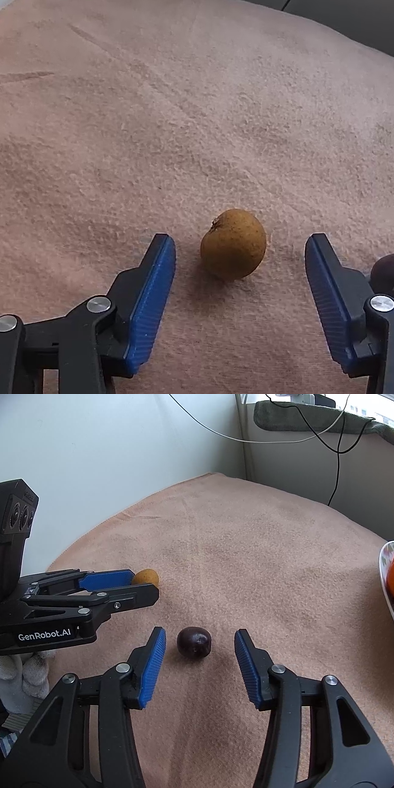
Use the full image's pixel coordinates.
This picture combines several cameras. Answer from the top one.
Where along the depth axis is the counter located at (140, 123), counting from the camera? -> approximately 17.5 cm
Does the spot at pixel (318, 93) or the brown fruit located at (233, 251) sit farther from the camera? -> the spot at pixel (318, 93)
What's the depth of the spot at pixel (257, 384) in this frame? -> approximately 10.8 cm
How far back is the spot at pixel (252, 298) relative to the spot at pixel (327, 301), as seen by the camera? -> approximately 4.1 cm
